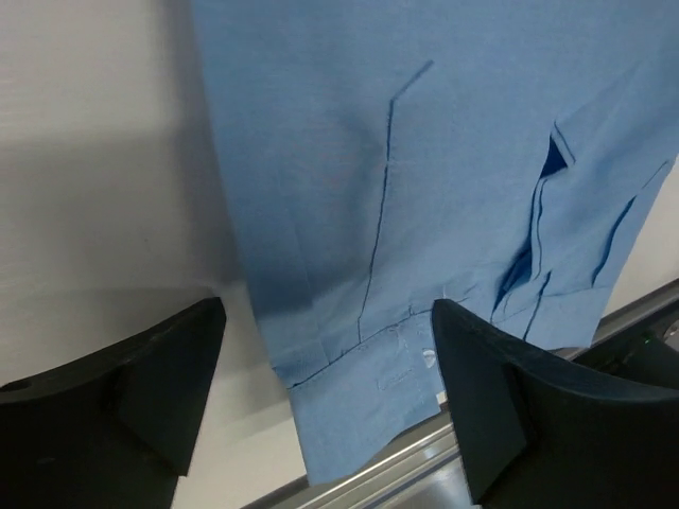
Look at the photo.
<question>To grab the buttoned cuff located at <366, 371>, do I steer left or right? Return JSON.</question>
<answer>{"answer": "right"}</answer>
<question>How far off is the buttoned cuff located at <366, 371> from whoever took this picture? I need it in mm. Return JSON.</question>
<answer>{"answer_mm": 208}</answer>
